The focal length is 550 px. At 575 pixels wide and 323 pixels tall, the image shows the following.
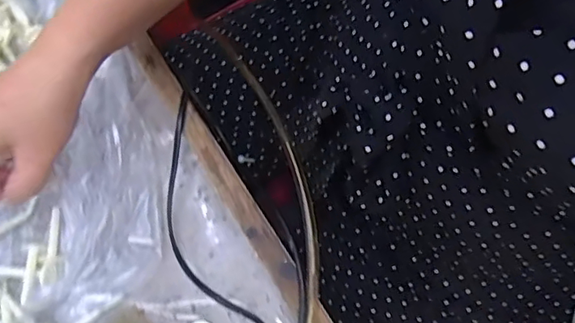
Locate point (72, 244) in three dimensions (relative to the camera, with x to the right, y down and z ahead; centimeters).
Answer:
(-16.3, 6.3, 41.2)

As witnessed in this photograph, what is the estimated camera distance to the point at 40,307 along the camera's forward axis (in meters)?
0.403

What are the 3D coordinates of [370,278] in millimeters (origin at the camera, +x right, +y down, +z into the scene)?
(74, 105, 499)

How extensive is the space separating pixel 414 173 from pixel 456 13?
15.6 centimetres

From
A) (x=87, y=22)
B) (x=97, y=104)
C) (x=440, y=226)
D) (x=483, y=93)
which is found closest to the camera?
(x=483, y=93)

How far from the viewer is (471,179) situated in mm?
337

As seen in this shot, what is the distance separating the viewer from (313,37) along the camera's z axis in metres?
0.509

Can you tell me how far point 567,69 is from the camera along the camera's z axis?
201 millimetres

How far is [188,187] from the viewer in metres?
0.431

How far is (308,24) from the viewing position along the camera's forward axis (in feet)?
1.674

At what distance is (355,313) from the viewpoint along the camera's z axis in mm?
499

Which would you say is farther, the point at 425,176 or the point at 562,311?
the point at 562,311

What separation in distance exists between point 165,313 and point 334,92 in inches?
8.14

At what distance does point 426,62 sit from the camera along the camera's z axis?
326 millimetres

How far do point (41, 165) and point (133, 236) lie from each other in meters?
0.101

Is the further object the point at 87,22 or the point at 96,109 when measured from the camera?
the point at 96,109

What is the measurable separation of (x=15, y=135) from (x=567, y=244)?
1.147 ft

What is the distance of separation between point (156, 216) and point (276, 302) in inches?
4.43

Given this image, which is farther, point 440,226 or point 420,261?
point 420,261

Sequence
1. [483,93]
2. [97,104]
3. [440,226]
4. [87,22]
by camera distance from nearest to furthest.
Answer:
[483,93]
[87,22]
[440,226]
[97,104]

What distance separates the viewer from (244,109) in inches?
21.04

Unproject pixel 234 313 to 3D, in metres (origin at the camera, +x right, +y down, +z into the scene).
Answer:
(-0.040, 0.114, 0.416)
